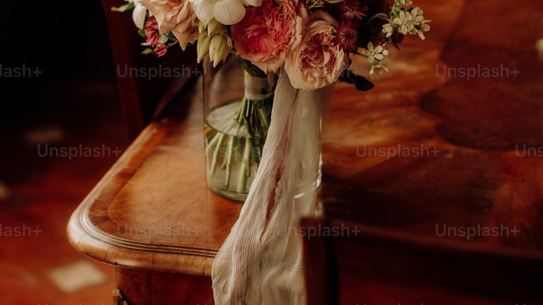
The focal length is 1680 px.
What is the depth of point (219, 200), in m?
2.04
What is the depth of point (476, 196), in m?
2.04
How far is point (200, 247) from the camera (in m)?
1.95
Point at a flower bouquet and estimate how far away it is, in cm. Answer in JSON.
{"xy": [265, 3], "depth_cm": 192.0}
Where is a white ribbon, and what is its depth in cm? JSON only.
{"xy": [269, 260], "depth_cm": 195.5}
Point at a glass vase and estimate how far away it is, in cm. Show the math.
Pixel: (235, 126)
Edges: (231, 199), (237, 58)
Size in pixels = sqrt((237 - 231)**2 + (199 - 58)**2) = 141 px
True size ~ 17.2 cm
Distance from the camera = focal length * true size / size in pixels = 1680 * 17.2 / 141 = 204.9 cm
